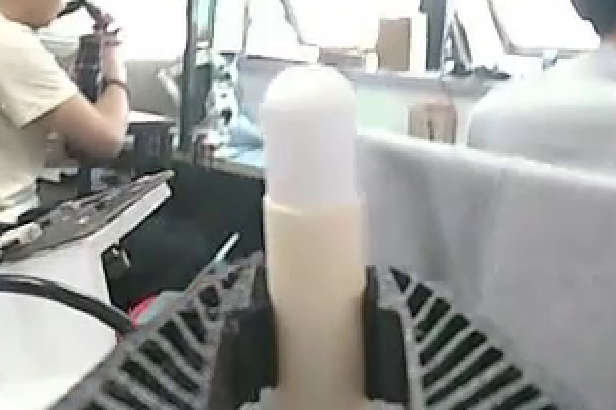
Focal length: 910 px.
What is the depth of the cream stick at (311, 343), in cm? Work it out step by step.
Actual span ≈ 1.2 cm
Endpoints: (279, 345), (359, 342)
Span in pixels = √((359 − 279)² + (345 − 342)²) = 80 px
Distance from the camera = focal length × actual span / span in pixels = 910 × 1.2 / 80 = 13.7 cm
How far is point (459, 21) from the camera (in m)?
2.831
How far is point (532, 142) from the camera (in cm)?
93.1
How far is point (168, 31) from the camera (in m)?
3.838
